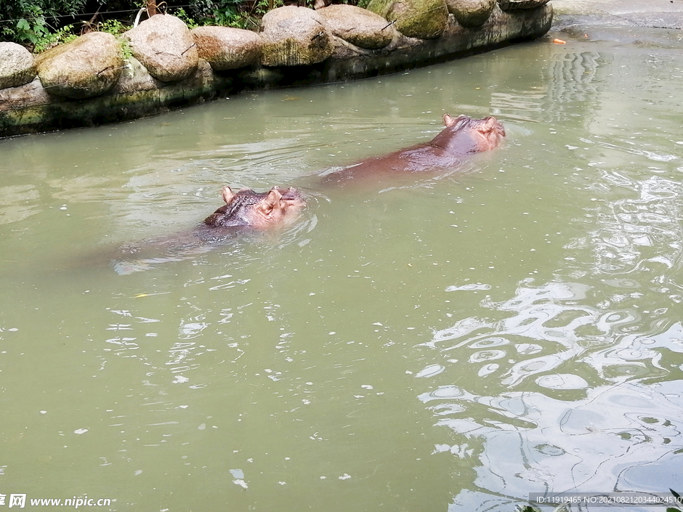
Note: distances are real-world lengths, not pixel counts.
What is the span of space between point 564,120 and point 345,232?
380 centimetres

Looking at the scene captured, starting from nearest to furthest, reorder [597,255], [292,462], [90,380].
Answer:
1. [292,462]
2. [90,380]
3. [597,255]

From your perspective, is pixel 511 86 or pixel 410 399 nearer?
pixel 410 399

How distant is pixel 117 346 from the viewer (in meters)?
4.03

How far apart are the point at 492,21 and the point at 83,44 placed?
6.68 meters

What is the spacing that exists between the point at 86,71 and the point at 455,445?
6.76m

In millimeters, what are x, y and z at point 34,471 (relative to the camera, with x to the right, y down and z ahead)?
(-1323, 930, 3106)

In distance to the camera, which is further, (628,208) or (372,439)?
(628,208)

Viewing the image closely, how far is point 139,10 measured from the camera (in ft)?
33.5

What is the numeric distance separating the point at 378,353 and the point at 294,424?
28.4 inches

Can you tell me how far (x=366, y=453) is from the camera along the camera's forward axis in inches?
125

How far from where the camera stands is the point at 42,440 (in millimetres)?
3301

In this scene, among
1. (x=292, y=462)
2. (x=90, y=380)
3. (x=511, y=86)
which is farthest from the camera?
(x=511, y=86)

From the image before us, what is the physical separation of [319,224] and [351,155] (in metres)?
1.83

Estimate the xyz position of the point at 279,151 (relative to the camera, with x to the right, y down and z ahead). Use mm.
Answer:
(-638, -1075, 7448)

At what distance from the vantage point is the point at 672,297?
14.3ft

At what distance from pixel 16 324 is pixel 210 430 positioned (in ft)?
5.48

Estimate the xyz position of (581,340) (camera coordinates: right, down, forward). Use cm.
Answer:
(129, 45, 393)

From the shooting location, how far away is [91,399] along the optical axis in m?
3.58

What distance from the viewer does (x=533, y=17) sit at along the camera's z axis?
1252 cm

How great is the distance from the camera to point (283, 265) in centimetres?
494

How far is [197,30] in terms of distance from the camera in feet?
31.3

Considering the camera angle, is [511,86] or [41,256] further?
[511,86]
